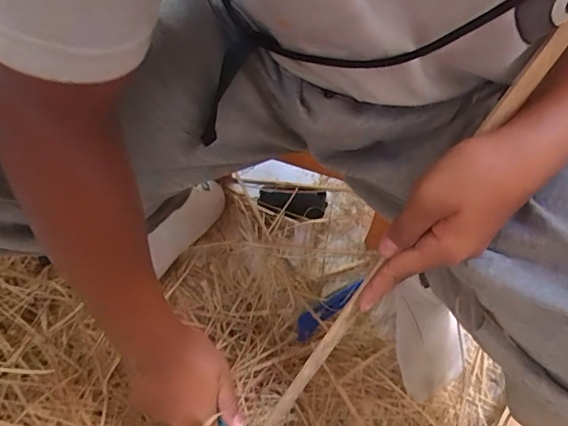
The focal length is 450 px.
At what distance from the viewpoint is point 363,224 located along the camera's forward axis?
0.736 metres

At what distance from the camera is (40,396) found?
0.557 meters

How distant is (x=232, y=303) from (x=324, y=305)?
14.0 cm

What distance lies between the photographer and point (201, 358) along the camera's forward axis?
428 millimetres

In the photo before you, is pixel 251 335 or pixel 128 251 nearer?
pixel 128 251

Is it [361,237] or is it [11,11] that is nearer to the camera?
[11,11]

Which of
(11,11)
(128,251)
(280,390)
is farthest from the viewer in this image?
(280,390)

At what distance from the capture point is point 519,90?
1.003ft

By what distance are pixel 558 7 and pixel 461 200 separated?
0.403 ft

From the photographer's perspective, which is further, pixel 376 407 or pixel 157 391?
pixel 376 407

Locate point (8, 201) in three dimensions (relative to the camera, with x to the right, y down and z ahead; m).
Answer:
(-0.191, -0.008, 0.313)

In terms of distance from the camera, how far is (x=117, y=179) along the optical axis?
0.307 m

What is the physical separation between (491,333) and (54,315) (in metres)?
0.586

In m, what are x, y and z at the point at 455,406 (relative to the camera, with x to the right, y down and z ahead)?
(0.252, 0.285, 0.664)

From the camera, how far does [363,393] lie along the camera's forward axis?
65.6 cm

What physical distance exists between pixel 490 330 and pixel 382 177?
0.507ft

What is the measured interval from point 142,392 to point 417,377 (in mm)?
405

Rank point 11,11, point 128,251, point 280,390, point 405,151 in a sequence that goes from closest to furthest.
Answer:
1. point 11,11
2. point 128,251
3. point 405,151
4. point 280,390

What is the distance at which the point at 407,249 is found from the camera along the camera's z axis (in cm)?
33.8

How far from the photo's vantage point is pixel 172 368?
1.351 ft

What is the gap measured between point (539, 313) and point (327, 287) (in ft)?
1.379

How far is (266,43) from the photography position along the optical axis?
1.217 ft

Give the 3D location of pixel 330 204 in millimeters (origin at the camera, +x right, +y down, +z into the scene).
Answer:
(76, -14, 739)
